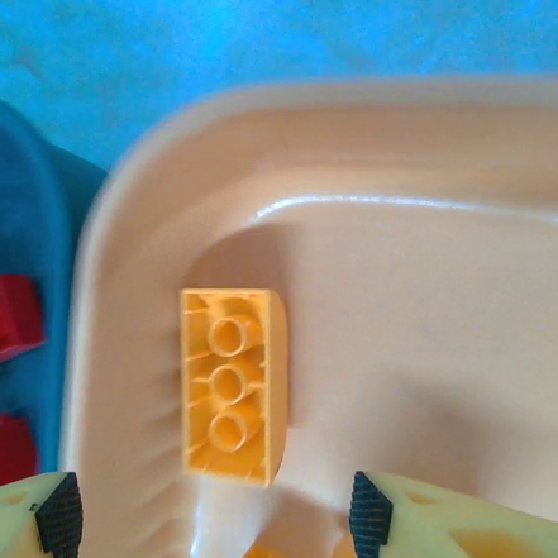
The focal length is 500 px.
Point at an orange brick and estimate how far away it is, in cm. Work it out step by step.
Position in the image: (233, 386)
Endpoints: (234, 290), (234, 478)
Size in the image = 478 - 290 = 188 px
Actual size ≈ 6.3 cm
Depth = focal length * actual size / size in the image = 500 * 6.3 / 188 = 16.8 cm
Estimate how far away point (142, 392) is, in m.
0.17
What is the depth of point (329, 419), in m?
0.17
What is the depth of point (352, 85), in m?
0.11
